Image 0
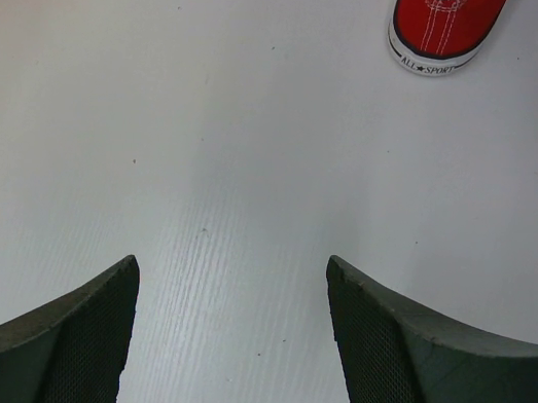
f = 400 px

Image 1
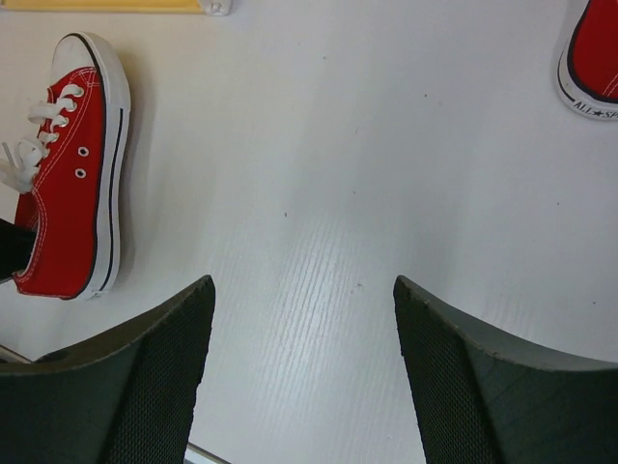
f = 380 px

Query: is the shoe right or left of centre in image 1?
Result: left
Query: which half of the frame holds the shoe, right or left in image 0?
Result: right
